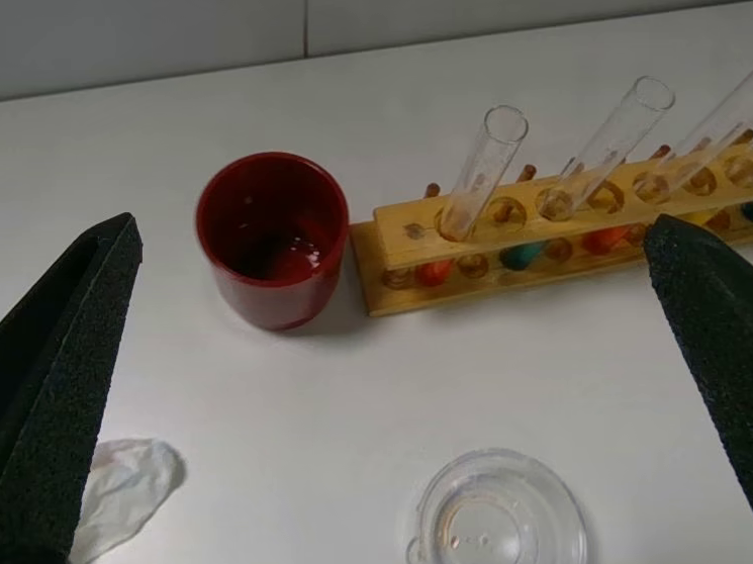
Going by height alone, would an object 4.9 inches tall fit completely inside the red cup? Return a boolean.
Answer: False
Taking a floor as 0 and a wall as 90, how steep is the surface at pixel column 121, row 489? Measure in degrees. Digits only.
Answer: 33
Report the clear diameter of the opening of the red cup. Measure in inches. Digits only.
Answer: 3.0
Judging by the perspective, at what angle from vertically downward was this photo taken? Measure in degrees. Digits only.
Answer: 24
